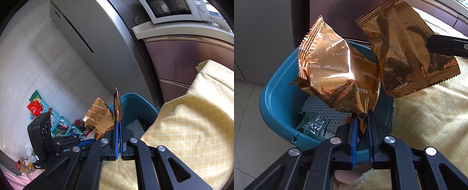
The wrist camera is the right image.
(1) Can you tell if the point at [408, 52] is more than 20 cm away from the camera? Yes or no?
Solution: no
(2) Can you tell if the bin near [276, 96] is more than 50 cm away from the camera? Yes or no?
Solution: no
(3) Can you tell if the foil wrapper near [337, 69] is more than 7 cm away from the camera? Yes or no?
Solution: yes
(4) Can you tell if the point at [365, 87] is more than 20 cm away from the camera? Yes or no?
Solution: no
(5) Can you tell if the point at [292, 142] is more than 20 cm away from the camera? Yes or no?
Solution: no
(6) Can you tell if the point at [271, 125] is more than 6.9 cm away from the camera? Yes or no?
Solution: yes
